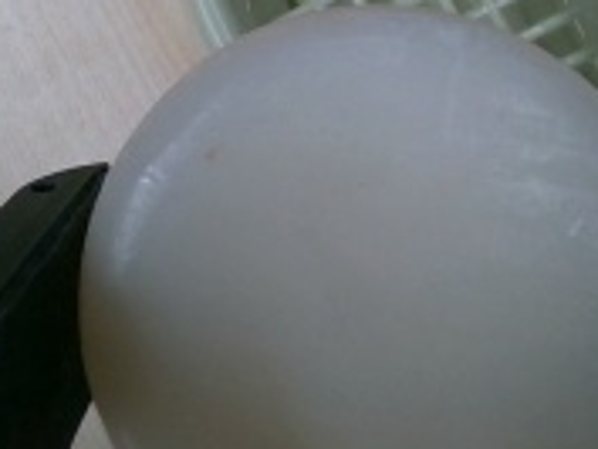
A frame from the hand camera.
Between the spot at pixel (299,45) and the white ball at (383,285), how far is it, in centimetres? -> Around 2.6 centimetres.
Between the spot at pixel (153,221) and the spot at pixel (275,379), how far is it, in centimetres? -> Around 2.0 centimetres.
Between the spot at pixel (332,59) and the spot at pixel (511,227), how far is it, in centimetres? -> Around 2.4 centimetres.
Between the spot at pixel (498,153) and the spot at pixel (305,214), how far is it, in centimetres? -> Around 2.0 centimetres.
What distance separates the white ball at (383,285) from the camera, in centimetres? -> Around 7.3 centimetres.
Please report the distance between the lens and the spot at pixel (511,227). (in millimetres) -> Around 72 millimetres.
